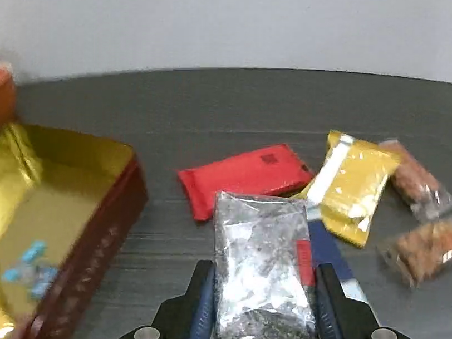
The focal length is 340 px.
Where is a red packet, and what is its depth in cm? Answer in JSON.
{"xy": [240, 178], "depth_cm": 30.5}
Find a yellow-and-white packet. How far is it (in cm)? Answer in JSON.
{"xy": [352, 189], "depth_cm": 28.9}
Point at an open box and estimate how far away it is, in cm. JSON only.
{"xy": [96, 250], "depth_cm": 22.1}
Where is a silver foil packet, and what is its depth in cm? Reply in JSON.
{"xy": [263, 278], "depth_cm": 11.8}
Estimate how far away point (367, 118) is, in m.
0.412
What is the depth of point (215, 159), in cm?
34.2
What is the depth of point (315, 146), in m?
0.365
